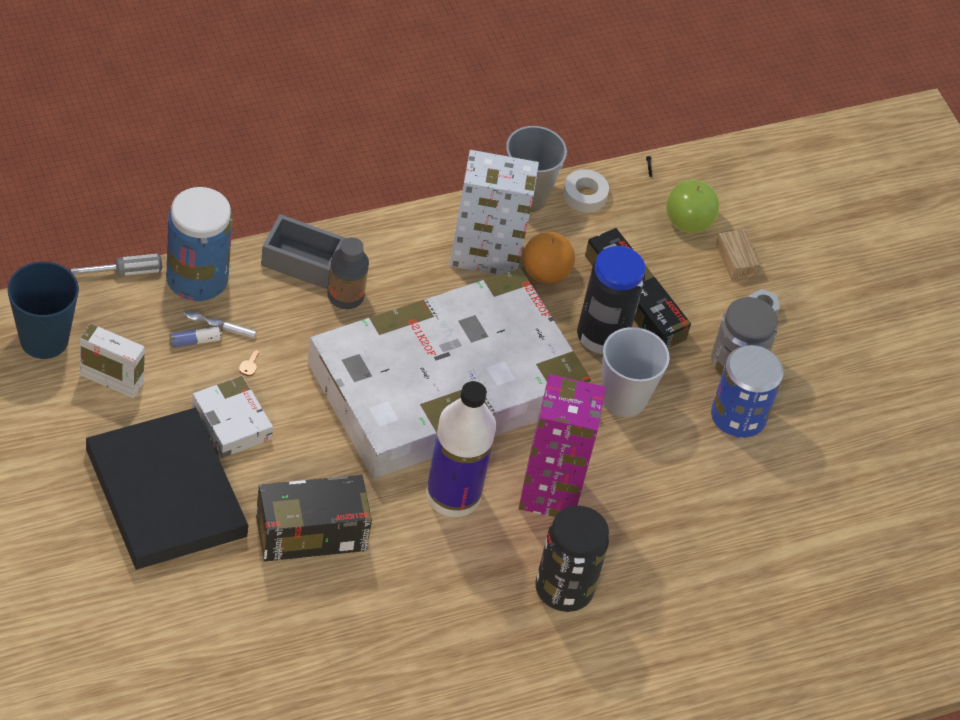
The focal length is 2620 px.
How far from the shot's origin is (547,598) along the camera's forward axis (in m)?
3.176

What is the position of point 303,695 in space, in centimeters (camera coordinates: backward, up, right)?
(-307.8, -39.5, -20.8)

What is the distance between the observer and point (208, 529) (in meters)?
3.166

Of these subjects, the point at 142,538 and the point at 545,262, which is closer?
the point at 142,538

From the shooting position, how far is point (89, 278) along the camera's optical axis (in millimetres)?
3407

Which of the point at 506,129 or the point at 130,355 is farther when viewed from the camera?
the point at 506,129

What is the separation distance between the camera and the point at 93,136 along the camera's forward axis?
177.11 inches

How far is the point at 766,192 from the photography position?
11.934 feet

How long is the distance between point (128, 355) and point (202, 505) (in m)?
0.215

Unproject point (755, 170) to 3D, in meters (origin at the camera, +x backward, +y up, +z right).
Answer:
(-3.659, 0.265, 0.385)

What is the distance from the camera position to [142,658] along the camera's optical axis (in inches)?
121.33

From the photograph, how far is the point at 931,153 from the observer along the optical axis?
371.9cm

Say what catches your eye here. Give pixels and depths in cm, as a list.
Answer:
- cup [632, 369]: 339.2 cm
- key [249, 365]: 335.0 cm

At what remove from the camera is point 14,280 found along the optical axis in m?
3.267

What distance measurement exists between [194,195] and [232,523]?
43.8 cm

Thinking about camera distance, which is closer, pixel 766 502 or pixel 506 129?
pixel 766 502

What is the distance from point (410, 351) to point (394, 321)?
51 mm

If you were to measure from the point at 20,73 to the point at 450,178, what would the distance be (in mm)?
773
